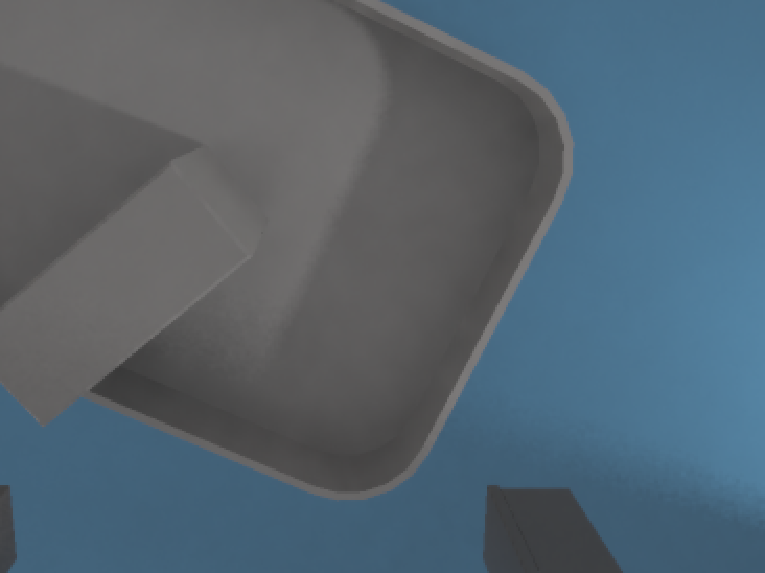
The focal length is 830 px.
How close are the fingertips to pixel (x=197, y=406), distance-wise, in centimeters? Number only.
10.3

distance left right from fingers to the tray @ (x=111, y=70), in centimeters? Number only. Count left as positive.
4.2

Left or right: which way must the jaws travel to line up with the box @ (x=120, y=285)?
left

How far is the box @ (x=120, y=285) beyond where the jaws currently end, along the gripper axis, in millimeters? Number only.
53

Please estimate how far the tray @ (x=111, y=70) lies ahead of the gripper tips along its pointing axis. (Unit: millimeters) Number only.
104

